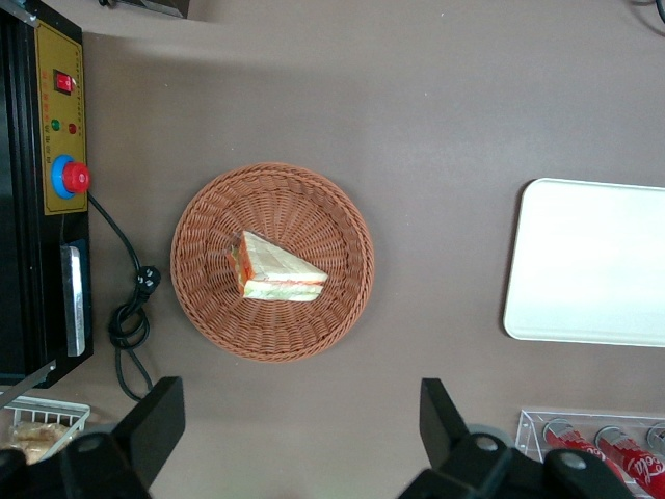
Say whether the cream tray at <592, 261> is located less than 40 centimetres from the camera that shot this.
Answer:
no
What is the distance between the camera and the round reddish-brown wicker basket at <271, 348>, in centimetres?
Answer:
It's roughly 62.1 centimetres from the lens.
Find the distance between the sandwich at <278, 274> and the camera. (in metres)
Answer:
Looks like 0.531 metres.
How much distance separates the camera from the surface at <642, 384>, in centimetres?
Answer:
Roughly 70.1 centimetres.
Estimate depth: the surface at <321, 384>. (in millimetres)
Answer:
That's 676 millimetres.
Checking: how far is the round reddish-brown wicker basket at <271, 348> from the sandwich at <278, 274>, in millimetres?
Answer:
About 150 millimetres.
